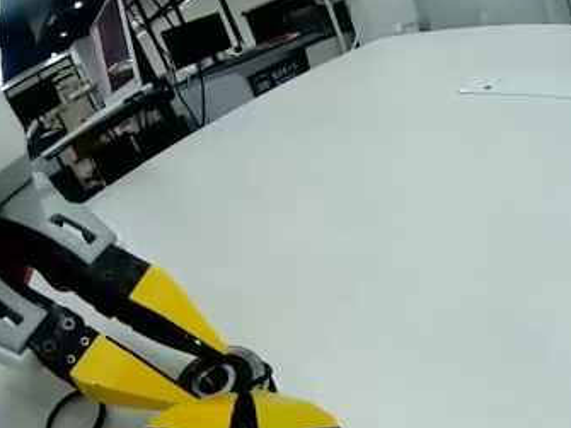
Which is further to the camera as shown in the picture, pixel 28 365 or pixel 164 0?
pixel 164 0

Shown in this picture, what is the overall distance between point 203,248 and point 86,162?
383.8cm

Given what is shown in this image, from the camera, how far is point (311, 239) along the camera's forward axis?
0.756 ft

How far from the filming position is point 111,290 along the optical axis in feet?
0.440

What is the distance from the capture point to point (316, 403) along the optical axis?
0.130m

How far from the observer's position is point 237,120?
604 millimetres

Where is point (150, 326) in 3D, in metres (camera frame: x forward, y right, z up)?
(0.140, -0.056, -0.048)

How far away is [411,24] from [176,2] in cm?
340.8

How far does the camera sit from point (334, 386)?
0.440ft

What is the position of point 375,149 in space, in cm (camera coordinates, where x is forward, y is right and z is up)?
(31.8, 8.3, 5.8)

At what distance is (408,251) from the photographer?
19.0 centimetres

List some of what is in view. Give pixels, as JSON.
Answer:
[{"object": "rubber ring", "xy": [232, 364]}]

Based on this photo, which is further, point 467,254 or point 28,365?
point 467,254

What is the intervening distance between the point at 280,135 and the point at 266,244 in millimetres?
237

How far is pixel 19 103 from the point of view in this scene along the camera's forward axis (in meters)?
2.631

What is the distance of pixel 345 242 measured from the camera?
0.216 m

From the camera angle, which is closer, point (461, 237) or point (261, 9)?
point (461, 237)

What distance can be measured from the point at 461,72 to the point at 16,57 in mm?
5299
